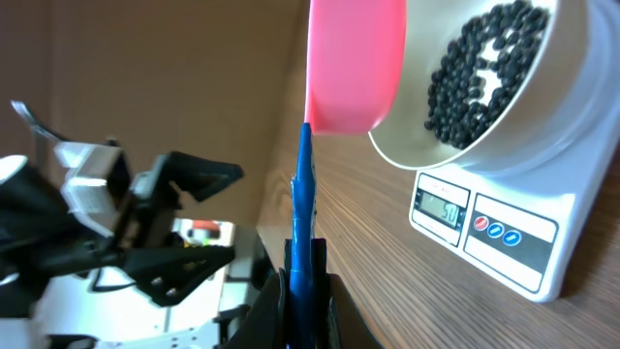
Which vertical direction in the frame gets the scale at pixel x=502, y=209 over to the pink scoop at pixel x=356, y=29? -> Up.
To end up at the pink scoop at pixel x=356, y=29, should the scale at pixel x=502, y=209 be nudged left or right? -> Left.
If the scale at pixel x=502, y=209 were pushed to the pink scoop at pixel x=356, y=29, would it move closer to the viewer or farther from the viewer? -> Closer.
